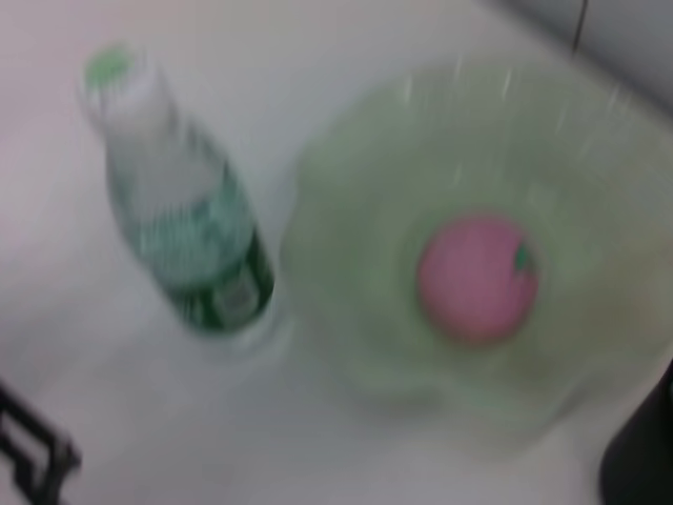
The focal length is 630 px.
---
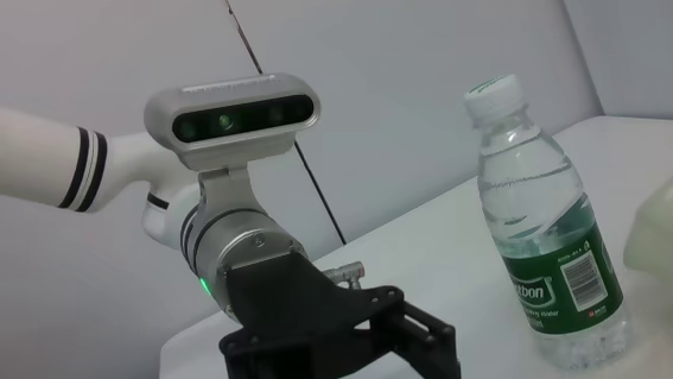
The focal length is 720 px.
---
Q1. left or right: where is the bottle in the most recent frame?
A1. right

